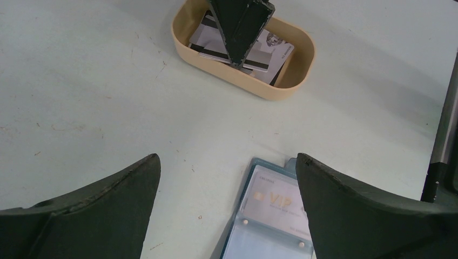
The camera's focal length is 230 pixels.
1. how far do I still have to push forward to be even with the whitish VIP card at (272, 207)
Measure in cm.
2.2cm
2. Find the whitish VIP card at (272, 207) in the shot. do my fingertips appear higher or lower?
higher
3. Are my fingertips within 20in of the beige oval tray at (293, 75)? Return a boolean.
true
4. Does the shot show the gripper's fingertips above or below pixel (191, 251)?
above
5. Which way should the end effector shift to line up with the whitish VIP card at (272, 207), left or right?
right
